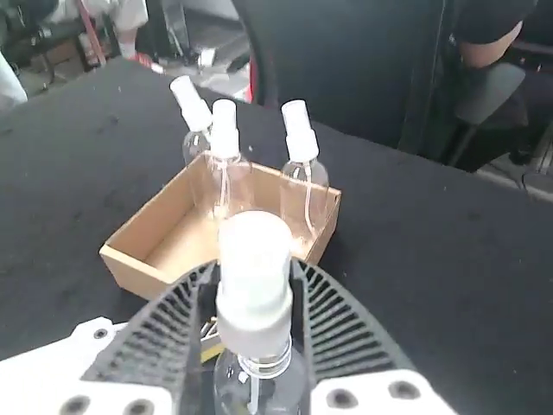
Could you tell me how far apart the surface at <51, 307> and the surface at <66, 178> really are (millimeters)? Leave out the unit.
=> 167
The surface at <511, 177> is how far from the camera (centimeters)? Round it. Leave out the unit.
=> 156
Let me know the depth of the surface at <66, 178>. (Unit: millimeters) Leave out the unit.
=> 438
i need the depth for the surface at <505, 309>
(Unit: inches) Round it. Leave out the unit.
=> 13
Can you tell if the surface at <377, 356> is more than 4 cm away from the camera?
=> yes
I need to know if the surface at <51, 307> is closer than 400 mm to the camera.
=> yes
